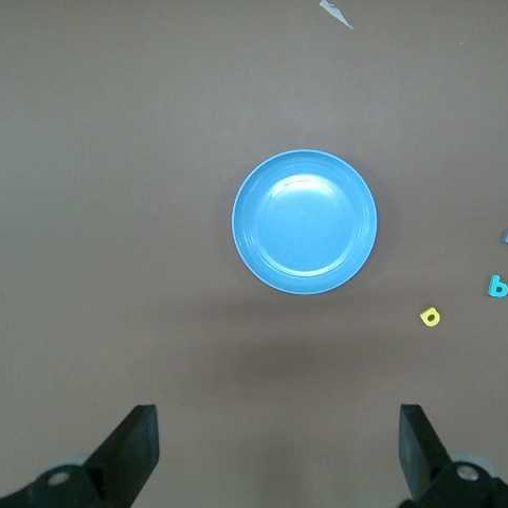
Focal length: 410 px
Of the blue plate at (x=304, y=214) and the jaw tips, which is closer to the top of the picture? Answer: the blue plate at (x=304, y=214)
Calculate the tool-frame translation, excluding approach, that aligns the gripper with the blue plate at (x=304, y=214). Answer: right by 0.3 inches, up by 3.5 inches
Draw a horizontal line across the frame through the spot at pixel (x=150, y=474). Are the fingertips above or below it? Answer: above
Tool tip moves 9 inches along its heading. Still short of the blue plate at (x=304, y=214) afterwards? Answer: yes
